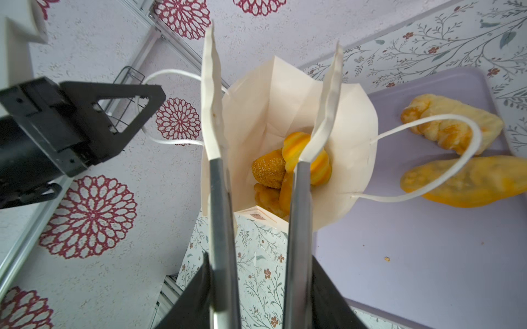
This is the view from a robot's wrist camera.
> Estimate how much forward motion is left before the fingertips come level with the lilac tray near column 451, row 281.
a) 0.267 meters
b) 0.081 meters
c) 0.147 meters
b)
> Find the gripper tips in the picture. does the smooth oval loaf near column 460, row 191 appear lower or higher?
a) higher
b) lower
a)
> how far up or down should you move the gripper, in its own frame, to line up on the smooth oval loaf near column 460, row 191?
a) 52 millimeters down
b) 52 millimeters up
a)
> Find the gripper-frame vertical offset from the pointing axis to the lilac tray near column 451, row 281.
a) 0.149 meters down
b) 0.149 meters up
a)
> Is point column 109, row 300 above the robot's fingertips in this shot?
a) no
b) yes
a)
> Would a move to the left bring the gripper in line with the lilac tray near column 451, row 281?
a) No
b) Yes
a)
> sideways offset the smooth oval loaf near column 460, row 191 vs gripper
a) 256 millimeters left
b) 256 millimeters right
b)
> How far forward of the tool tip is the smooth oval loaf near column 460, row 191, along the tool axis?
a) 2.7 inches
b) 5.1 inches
b)
